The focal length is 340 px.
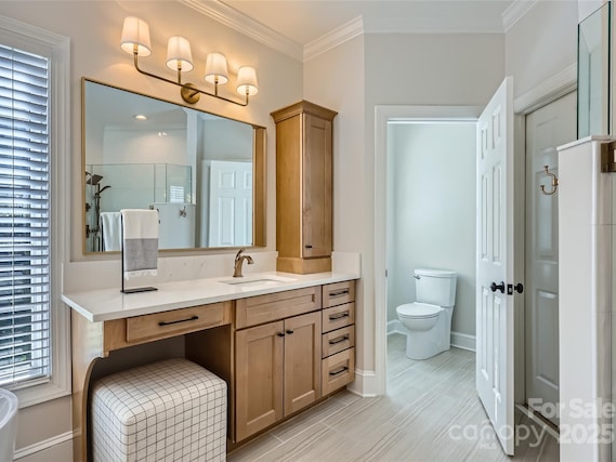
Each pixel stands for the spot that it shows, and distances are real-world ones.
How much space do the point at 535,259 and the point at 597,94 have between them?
5.09 ft

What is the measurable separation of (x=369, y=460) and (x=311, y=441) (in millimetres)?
351

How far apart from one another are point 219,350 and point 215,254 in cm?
74

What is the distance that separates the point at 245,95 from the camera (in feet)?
8.34

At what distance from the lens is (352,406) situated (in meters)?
2.43

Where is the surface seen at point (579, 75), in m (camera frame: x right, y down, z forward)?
(0.94, -0.54, 1.21)

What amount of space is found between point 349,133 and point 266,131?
2.17ft

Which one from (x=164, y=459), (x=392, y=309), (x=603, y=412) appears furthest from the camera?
(x=392, y=309)

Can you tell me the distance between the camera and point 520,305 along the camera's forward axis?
249 centimetres

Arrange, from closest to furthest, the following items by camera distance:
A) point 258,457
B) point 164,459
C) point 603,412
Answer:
point 603,412, point 164,459, point 258,457

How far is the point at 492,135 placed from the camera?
221 centimetres

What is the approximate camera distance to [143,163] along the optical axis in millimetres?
1987

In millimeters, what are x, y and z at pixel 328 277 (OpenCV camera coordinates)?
(145, 335, 2450)

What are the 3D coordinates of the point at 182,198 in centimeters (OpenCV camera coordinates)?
(-82, -21, 218)

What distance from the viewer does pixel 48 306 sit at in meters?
1.65

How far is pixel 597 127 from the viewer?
44.6 inches

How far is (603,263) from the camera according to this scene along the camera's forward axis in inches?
43.9

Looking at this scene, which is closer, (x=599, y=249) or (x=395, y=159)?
(x=599, y=249)

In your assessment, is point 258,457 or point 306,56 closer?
point 258,457

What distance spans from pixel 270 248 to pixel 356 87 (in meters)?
1.45

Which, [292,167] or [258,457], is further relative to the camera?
[292,167]

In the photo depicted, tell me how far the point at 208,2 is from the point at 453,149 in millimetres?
2788

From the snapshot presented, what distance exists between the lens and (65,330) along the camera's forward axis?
1.69 m
